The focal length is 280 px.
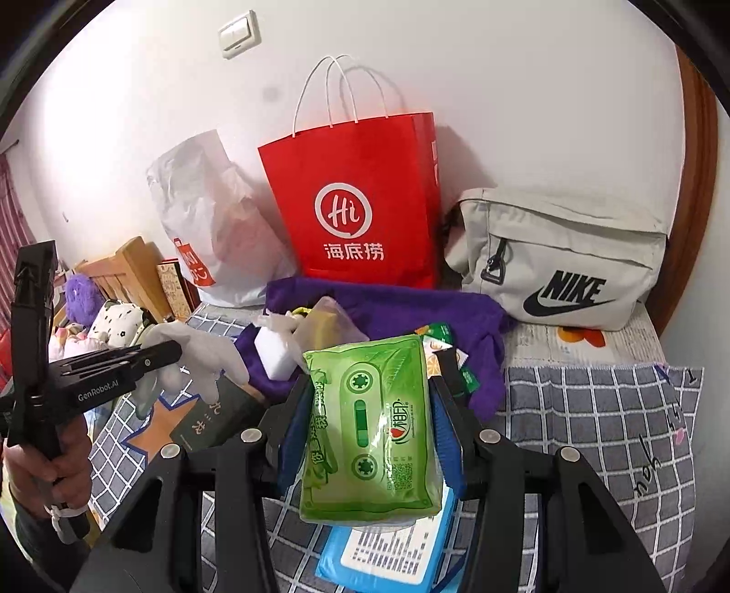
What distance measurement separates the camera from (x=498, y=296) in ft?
1.167

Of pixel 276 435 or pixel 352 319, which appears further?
pixel 352 319

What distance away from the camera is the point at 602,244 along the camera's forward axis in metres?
0.265

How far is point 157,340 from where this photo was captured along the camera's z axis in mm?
185

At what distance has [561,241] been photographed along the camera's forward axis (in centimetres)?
28.4

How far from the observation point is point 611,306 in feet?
0.935

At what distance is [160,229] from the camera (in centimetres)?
69.6

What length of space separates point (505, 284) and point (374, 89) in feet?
1.151

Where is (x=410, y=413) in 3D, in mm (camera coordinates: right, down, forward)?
(14, 37, 94)

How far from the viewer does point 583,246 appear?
27.5 cm

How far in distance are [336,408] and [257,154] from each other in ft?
1.759

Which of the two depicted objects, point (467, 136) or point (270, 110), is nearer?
point (467, 136)

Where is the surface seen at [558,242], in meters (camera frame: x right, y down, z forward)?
(0.233, -0.085, 0.286)

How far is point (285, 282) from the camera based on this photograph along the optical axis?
1.533 ft

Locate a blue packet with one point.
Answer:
(388, 552)

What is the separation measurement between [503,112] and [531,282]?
255 mm

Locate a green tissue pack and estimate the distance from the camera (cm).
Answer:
(372, 424), 9.4 cm

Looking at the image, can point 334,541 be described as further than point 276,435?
Yes

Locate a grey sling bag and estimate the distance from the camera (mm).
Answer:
(561, 260), 290 mm

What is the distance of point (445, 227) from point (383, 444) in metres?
0.387
